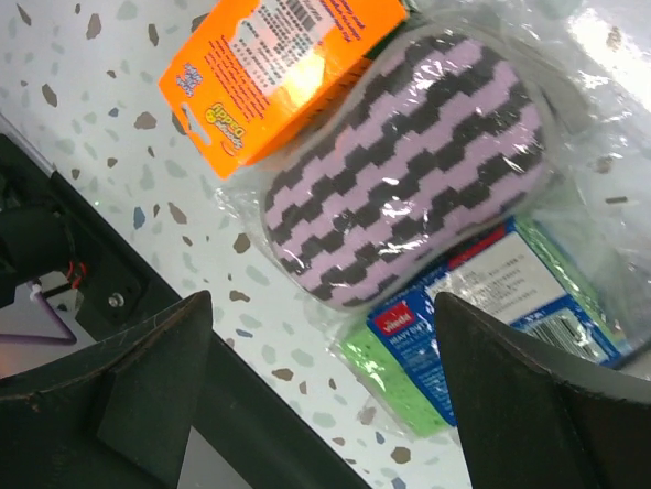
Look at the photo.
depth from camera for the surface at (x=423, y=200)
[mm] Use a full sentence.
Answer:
From the lens, the surface at (x=423, y=200) is about 199mm away.
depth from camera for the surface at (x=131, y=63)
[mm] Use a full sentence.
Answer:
From the lens, the surface at (x=131, y=63) is about 310mm away.
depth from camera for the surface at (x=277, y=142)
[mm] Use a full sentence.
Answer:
From the lens, the surface at (x=277, y=142) is about 235mm away.
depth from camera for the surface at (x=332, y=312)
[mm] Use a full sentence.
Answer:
From the lens, the surface at (x=332, y=312) is about 313mm away.
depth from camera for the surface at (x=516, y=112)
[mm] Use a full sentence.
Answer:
From the lens, the surface at (x=516, y=112) is about 173mm away.
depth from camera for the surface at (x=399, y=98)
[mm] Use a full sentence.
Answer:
From the lens, the surface at (x=399, y=98) is about 187mm away.
